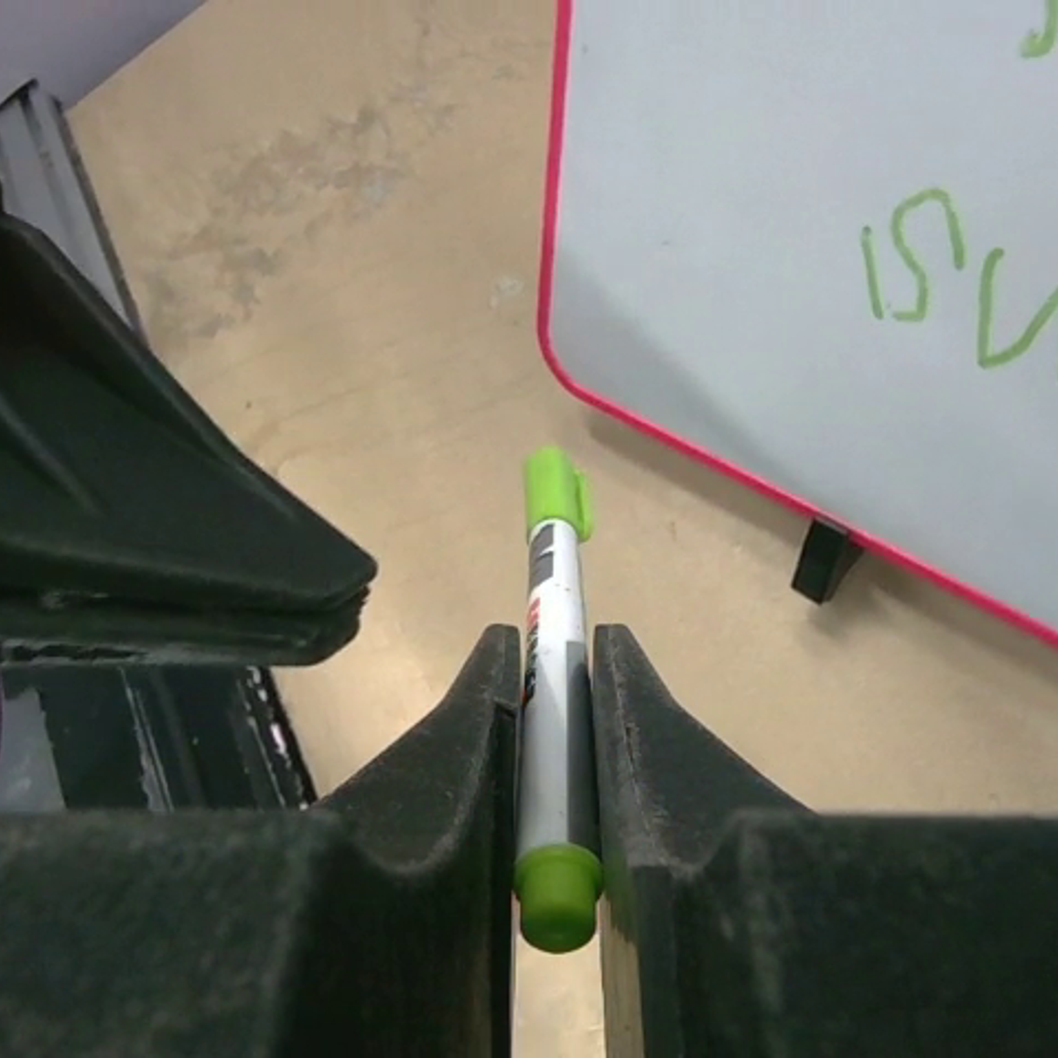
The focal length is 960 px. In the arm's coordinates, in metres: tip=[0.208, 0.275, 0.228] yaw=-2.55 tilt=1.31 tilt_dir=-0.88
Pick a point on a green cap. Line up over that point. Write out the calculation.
Green cap: at (556, 871)
Spot straight below the gripper: (776, 807)
Error right in the image ≈ 0.014 m (measured in the arm's xy plane; from this camera angle, the point appears left of the landing spot)
Error up in the image ≈ -0.036 m
Image right, in the arm's axes = (cos(yaw), sin(yaw)) = (cos(-2.55), sin(-2.55)) = (-0.830, -0.558)
Image up, in the arm's axes = (-sin(yaw), cos(yaw)) = (0.558, -0.830)
Move = error right × image right + error up × image up = 0.014 × (-0.830, -0.558) + (-0.036) × (0.558, -0.830) = (-0.032, 0.022) m
Goal = tip + move = (0.208, 0.275) + (-0.032, 0.022) = (0.176, 0.297) m
Length of the move = √((-0.032)² + 0.022²) = 0.039 m
Lined up before the move (within 0.02 m)? 0.039 ≥ 0.02, so no
